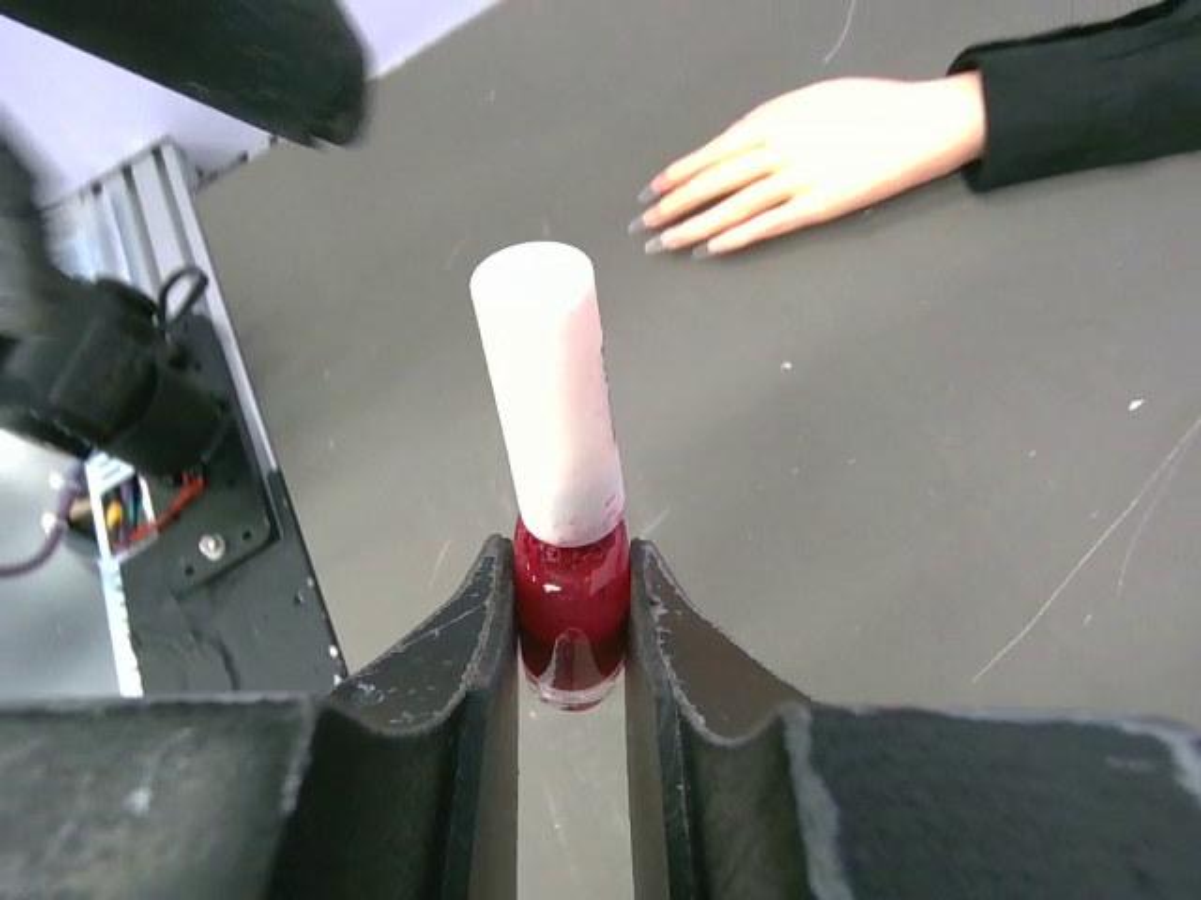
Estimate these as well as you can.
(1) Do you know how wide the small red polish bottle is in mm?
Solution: 15 mm
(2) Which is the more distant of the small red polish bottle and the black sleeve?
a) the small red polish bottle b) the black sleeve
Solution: b
